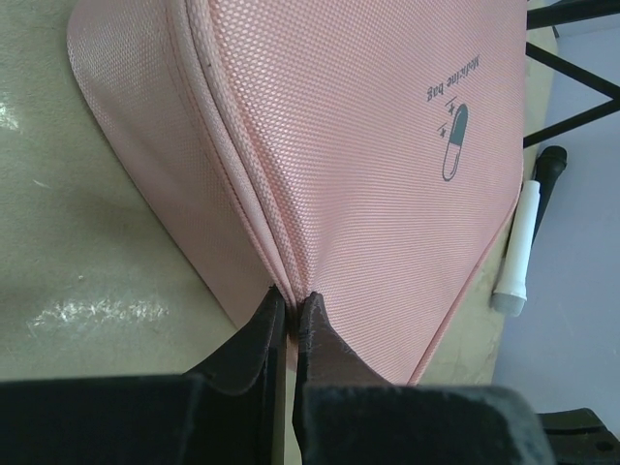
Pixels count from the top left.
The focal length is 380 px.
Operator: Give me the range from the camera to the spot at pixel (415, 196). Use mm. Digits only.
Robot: 176
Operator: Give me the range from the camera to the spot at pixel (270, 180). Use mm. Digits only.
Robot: 113
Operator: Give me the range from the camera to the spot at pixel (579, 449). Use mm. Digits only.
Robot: 196
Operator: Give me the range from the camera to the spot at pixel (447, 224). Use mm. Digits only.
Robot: 206
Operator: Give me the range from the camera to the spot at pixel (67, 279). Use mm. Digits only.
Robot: 158
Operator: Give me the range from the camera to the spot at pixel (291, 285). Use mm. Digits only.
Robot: 129
